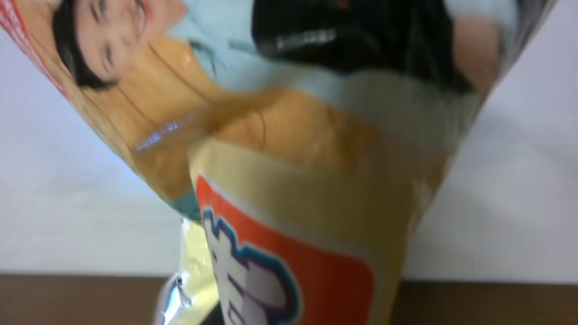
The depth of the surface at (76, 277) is 390 millimeters.
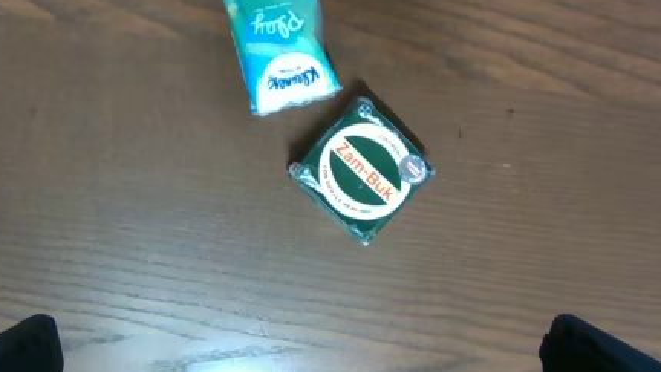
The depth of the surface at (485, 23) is 328 millimeters.
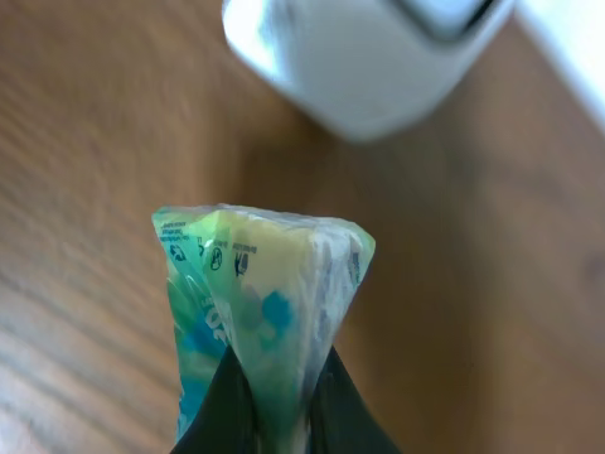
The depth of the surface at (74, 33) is 159 millimeters.
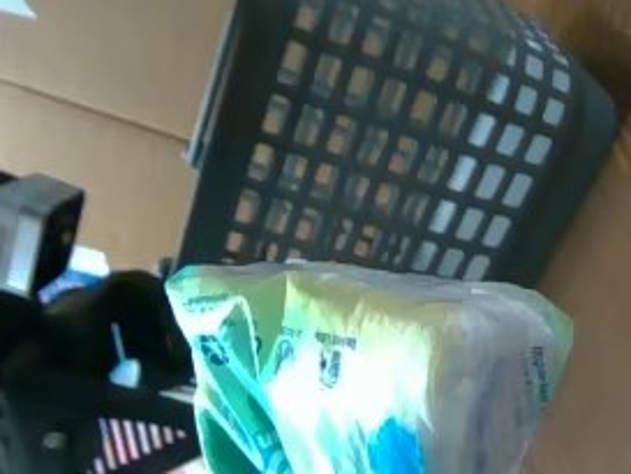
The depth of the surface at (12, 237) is 307 millimeters.
